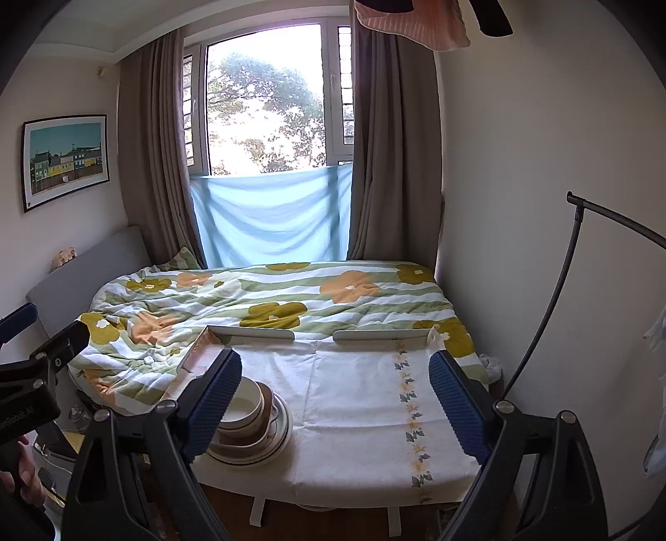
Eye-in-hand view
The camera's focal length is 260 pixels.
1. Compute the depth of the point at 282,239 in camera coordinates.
about 175.1 centimeters
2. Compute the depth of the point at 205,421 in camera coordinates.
about 7.8 centimeters
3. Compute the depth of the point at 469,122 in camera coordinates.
about 90.4 centimeters
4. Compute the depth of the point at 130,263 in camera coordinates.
about 133.9 centimeters
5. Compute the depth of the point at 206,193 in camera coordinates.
about 158.7 centimeters
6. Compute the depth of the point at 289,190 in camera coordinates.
about 160.9 centimeters
